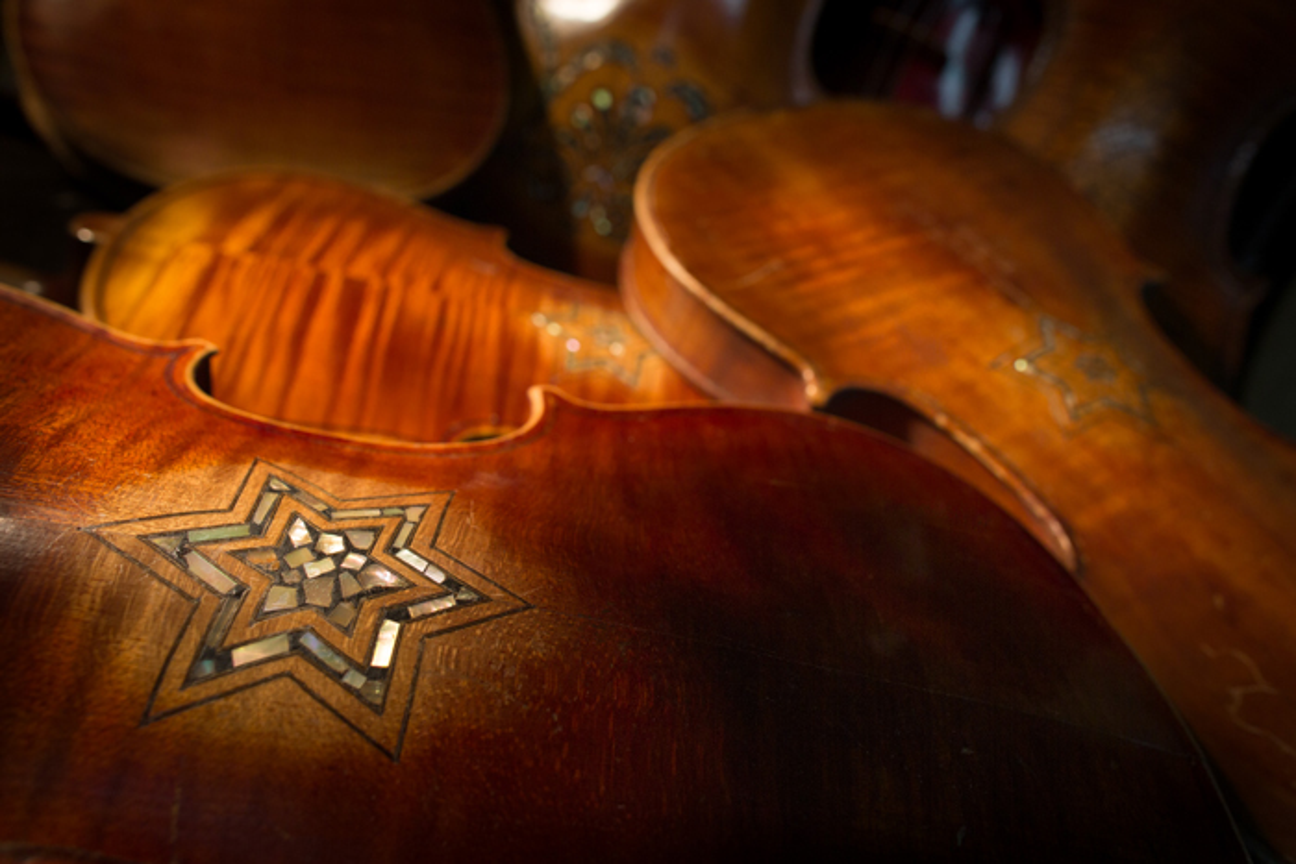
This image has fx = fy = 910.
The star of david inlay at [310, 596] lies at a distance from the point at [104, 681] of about 3.3 centimeters.
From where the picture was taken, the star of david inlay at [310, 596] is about 16.2 centimeters away.
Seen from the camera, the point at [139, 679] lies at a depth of 14.4 centimeters.
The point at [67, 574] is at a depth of 15.2 centimeters.
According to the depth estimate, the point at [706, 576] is 18.7 centimeters from the camera.
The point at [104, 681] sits 14.2 centimeters from the camera.
